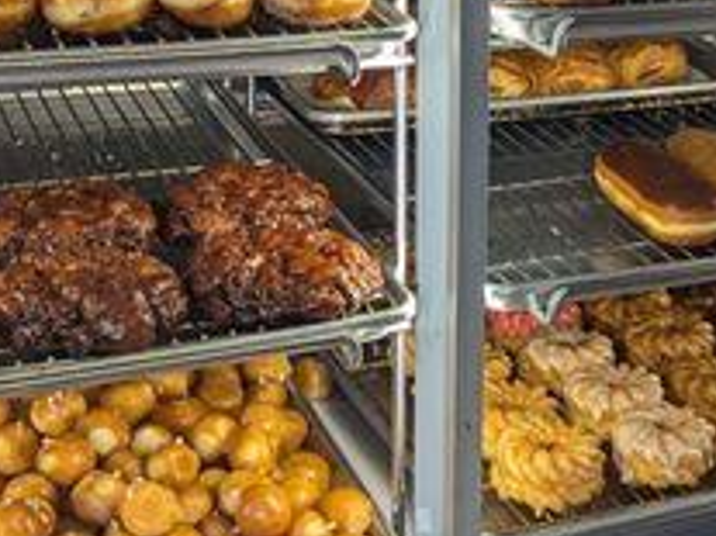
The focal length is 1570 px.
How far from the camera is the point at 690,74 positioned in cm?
271

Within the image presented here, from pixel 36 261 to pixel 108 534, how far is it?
36 cm

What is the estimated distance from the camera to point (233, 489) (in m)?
2.12

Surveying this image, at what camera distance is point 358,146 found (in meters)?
2.46

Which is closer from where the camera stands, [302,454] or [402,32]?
[402,32]

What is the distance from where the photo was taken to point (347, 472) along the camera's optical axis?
2.21 m

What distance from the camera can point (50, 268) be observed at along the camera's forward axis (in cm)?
197

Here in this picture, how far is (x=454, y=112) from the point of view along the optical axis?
1789mm

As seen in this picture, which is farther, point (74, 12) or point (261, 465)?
point (261, 465)

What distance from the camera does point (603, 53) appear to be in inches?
103

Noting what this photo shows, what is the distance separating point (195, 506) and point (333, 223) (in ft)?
1.37

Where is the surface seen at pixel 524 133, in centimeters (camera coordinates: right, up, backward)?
(28, 22, -257)

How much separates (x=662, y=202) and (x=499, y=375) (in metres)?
0.40

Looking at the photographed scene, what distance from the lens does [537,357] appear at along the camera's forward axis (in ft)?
8.07

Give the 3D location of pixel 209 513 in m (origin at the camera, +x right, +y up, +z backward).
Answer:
(-0.19, -0.32, -2.11)

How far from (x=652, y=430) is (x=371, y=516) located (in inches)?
16.8

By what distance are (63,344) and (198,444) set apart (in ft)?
1.20

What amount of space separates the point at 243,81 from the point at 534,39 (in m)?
0.81

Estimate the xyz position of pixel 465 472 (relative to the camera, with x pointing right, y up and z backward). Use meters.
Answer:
(0.13, -0.25, -1.93)

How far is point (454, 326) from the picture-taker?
1880 mm

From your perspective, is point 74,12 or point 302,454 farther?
point 302,454
